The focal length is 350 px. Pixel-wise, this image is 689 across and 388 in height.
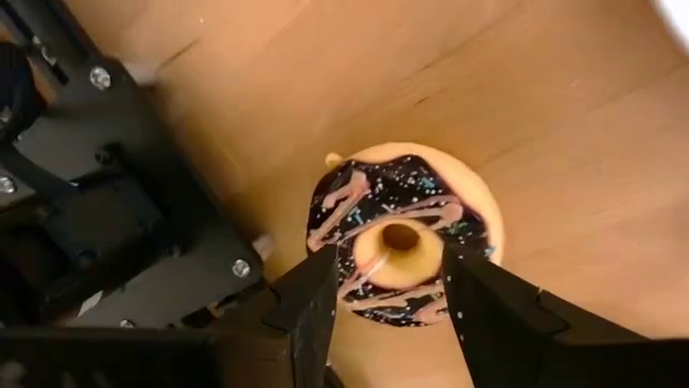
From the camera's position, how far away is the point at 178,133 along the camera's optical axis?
18.4 cm

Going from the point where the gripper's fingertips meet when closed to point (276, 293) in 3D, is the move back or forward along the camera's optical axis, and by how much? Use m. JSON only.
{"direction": "back", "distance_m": 0.040}

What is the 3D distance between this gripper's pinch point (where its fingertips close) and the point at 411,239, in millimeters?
54

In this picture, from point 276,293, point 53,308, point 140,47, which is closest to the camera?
point 276,293

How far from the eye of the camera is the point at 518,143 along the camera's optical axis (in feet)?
0.47

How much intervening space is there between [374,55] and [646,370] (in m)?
0.13

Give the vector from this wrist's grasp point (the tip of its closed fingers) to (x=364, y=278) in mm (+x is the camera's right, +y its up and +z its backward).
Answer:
(-3, -16, -42)

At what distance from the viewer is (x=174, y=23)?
161 millimetres

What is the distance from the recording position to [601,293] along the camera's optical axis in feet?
0.51

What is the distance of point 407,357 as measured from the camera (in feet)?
0.67

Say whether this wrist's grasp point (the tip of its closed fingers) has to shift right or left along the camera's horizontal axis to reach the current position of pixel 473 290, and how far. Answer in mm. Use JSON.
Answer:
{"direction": "right", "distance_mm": 19}

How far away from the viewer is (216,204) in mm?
170

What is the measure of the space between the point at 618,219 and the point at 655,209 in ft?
0.04

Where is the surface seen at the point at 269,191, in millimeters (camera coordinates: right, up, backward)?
(-41, 4, -183)

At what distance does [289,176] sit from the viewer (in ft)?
0.58

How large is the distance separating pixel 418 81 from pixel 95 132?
15.2 centimetres

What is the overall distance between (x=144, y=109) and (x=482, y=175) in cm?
15.5

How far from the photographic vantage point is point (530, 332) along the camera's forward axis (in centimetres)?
6.0

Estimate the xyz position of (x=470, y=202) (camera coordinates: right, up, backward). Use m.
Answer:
(0.047, -0.001, -0.131)

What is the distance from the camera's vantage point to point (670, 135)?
0.13m

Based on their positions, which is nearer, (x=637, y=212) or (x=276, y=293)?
(x=276, y=293)

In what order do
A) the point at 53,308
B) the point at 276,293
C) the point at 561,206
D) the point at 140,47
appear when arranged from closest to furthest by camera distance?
the point at 276,293 < the point at 53,308 < the point at 561,206 < the point at 140,47

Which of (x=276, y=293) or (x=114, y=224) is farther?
(x=114, y=224)

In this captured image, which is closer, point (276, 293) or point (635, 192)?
point (276, 293)

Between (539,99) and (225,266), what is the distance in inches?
6.31

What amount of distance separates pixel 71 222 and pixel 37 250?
0.045 ft

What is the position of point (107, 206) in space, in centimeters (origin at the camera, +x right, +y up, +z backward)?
(-10.1, -0.3, -14.5)
